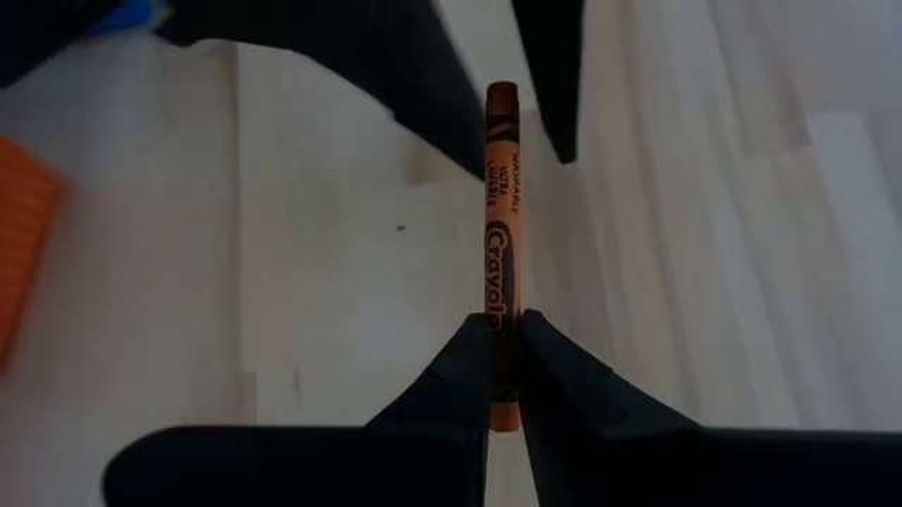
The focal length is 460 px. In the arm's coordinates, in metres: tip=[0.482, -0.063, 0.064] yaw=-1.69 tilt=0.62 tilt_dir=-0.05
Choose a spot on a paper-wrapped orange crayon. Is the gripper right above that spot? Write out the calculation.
Paper-wrapped orange crayon: at (501, 240)
Spot straight below the gripper: (493, 349)
Gap right in the picture: about 0.000 m
Gap up in the picture: about 0.020 m
Picture right, in the arm's axes = (cos(yaw), sin(yaw)) = (cos(-1.69), sin(-1.69)) = (-0.119, -0.993)
Picture up, in the arm's axes = (-sin(yaw), cos(yaw)) = (0.993, -0.119)
Move = gap right * picture right + gap up * picture up = 0.000 * (-0.119, -0.993) + 0.020 * (0.993, -0.119) = (0.020, -0.002) m
Target = tip + move = (0.482, -0.063) + (0.020, -0.002) = (0.502, -0.065) m
Length of the move = sqrt(0.020^2 + (-0.002)^2) = 0.02010 m
Lined up (within 0.02 m)? 0.02010 >= 0.02, so no
